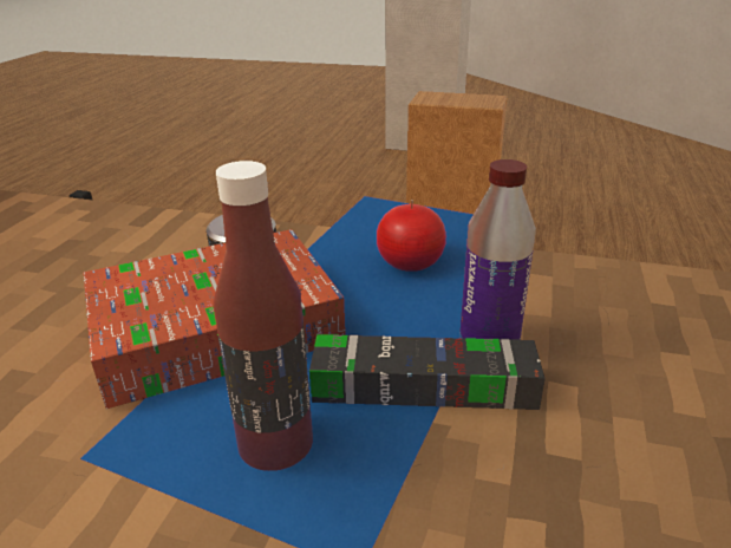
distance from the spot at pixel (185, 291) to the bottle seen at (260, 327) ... 0.22 m
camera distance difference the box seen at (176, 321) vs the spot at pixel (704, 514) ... 0.12 m
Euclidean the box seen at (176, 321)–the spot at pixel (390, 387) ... 0.20 m
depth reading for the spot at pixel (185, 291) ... 0.58 m
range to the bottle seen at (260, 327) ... 0.40 m
